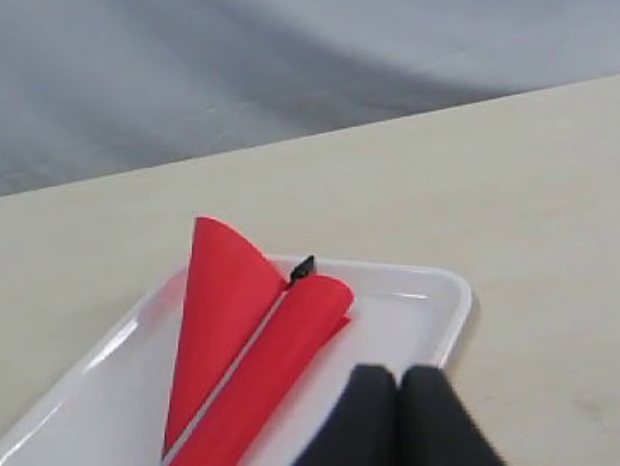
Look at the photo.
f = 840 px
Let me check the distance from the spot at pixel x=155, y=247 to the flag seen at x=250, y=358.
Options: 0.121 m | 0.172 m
0.172 m

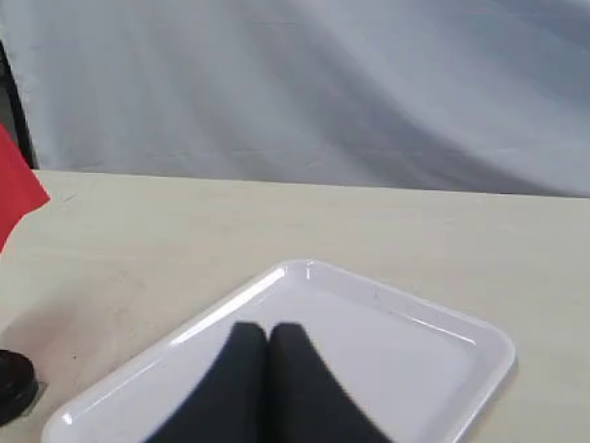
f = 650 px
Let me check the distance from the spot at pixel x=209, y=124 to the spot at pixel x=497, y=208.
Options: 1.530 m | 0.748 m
0.748 m

